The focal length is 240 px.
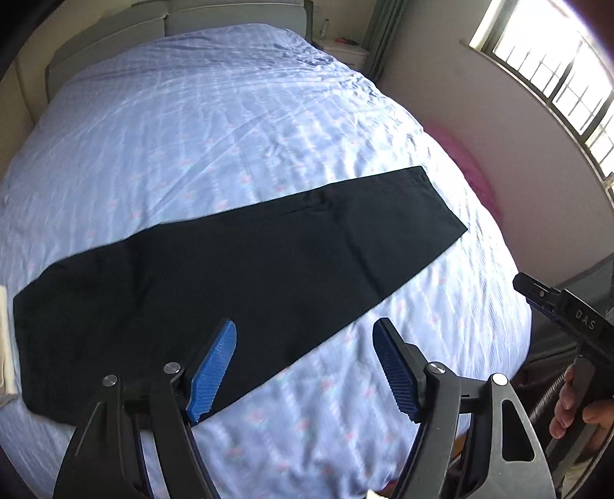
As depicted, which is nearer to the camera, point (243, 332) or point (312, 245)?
point (243, 332)

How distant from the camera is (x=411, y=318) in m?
0.332

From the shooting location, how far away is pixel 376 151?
481 mm

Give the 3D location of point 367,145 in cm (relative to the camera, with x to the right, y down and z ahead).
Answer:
(14.6, -26.2, 48.5)

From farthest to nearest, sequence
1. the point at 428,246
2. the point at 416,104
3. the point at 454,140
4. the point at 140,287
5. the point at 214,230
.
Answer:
the point at 416,104 → the point at 454,140 → the point at 428,246 → the point at 214,230 → the point at 140,287

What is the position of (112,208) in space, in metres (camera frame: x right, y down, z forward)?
(-0.348, -0.093, 0.314)

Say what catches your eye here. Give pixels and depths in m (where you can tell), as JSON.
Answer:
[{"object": "bed", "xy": [215, 126], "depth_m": 0.436}, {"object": "folded cream garment", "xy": [6, 345]}]

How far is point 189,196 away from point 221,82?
1.569ft

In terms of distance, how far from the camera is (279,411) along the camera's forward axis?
0.255 metres

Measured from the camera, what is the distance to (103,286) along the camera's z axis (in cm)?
25.5

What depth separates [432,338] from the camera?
322mm

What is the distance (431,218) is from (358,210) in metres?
0.169

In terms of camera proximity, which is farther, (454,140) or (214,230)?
(454,140)

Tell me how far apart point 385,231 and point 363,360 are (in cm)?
21.7

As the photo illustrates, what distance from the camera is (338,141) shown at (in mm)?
471

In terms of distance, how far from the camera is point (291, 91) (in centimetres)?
55.8

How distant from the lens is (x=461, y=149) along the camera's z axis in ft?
3.560

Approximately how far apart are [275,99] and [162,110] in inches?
12.16
